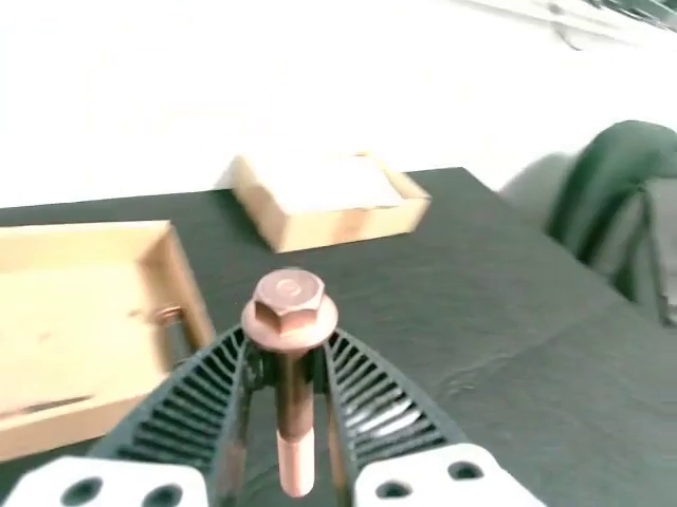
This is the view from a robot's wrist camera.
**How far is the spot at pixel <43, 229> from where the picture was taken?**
Close to 13.2 inches.

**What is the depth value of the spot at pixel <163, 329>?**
The depth is 13.9 inches.

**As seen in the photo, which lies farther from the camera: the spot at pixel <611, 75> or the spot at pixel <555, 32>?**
the spot at pixel <611, 75>

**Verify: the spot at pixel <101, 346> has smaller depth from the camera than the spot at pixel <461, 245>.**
yes

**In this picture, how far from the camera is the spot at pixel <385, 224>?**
It's 21.4 inches away.

